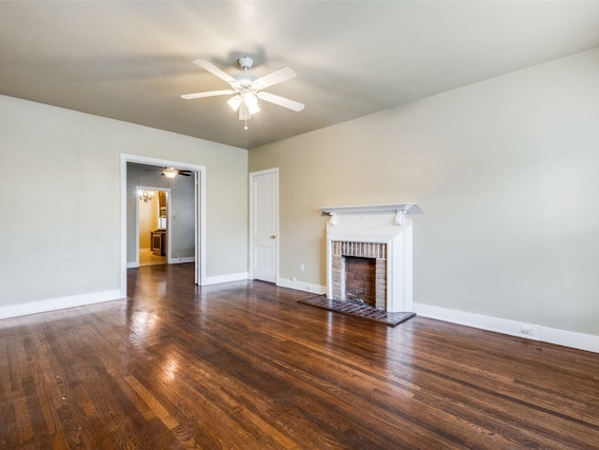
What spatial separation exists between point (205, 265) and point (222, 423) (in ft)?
14.1

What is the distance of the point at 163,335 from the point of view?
128 inches

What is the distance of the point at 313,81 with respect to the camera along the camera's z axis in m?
3.36

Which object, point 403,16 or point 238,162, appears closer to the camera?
point 403,16

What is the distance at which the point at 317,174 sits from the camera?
17.1ft

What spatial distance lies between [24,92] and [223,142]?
9.65 feet

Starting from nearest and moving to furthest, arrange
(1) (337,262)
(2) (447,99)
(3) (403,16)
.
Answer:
(3) (403,16)
(2) (447,99)
(1) (337,262)

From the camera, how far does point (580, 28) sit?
2.46m

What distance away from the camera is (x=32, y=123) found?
13.5ft

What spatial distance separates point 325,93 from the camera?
3660mm

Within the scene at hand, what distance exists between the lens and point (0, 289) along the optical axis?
3885mm

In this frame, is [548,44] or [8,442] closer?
[8,442]

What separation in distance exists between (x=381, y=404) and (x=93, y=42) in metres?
3.78

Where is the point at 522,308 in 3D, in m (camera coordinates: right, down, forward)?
(2.40, 0.89, 3.13)

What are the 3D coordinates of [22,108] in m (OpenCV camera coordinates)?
(-3.65, -1.54, 4.03)

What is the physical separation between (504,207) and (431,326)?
5.22 feet

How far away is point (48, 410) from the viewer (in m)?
2.00

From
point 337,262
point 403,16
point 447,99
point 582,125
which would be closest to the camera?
point 403,16

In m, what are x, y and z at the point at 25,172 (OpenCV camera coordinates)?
(-3.63, -0.70, 4.05)

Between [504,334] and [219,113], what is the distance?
15.0 feet

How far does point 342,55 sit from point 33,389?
12.3 ft

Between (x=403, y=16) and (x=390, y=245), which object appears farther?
(x=390, y=245)

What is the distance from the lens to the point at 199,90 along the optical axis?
3592mm
